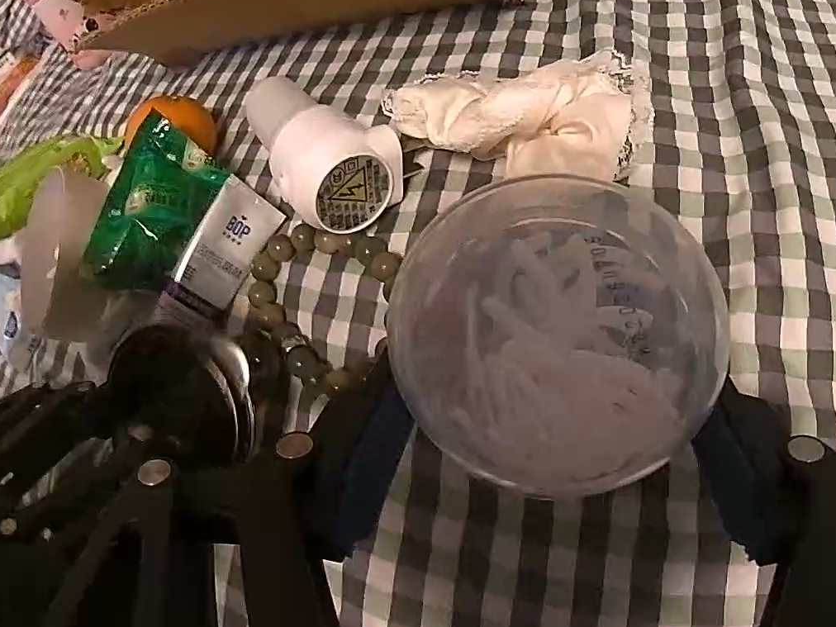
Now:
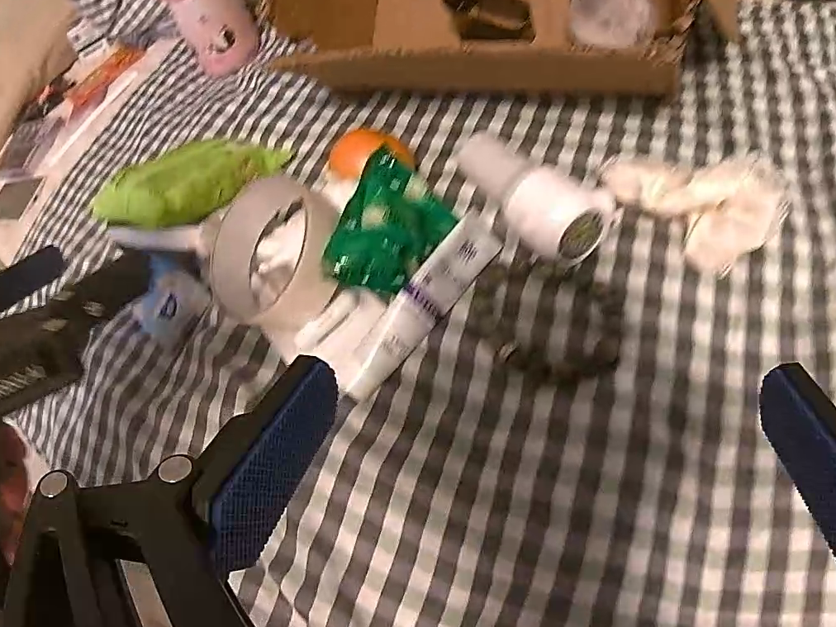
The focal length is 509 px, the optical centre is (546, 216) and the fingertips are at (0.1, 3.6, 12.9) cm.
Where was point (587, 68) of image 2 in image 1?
out of view
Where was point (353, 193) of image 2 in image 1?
[118, 174]
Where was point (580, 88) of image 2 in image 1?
[404, 2]
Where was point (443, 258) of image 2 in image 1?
[205, 241]
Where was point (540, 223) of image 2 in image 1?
[293, 178]
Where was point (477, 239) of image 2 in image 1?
[248, 212]
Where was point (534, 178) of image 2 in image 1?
[296, 121]
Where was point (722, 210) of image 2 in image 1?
[548, 133]
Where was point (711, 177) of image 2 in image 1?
[527, 85]
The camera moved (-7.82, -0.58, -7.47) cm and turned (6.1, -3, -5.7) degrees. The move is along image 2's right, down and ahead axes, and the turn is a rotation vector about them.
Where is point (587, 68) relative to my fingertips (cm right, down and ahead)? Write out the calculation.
Match in image 1: out of view, so can't triangulate
Depth ≈ 28.6 cm
Right of the camera ≈ 2.4 cm
Down from the camera ≈ -8.6 cm
Offset = (right, down, depth) − fingertips = (2.4, -8.6, 28.6) − (0.1, 3.6, 12.9) = (2.3, -12.2, 15.7) cm
If I closed now, would that point be between the fingertips? no
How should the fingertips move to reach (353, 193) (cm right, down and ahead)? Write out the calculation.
Match in image 1: (118, 174)
Lens distortion: too large to triangulate
Depth ≈ 26.6 cm
Right of the camera ≈ -10.7 cm
Down from the camera ≈ -1.3 cm
Offset = (right, down, depth) − fingertips = (-10.7, -1.3, 26.6) − (0.1, 3.6, 12.9) = (-10.8, -4.9, 13.7) cm
If I closed now, would that point be between the fingertips? no
